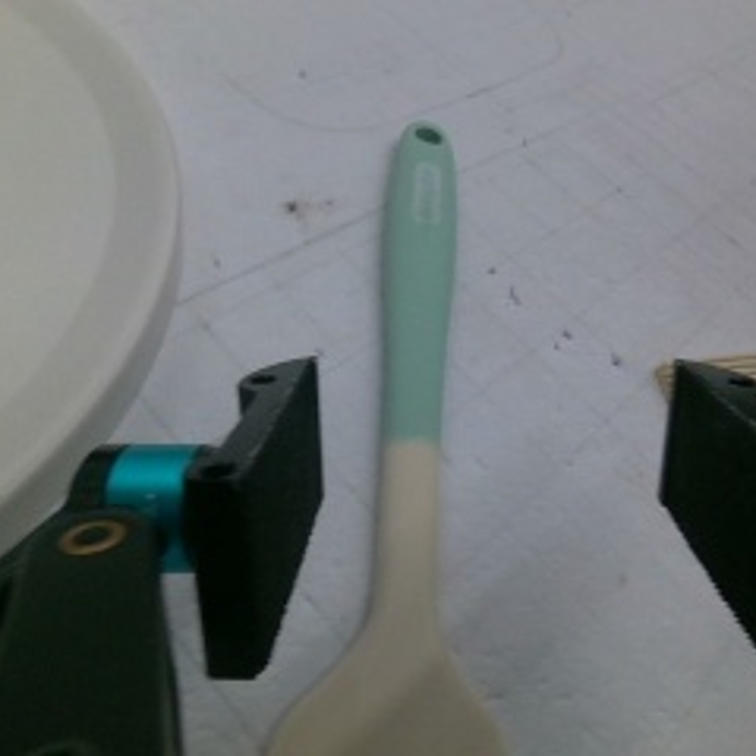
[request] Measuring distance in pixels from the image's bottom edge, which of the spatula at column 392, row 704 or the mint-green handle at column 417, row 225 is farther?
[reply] The mint-green handle
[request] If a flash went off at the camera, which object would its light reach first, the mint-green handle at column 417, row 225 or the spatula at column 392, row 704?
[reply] The spatula
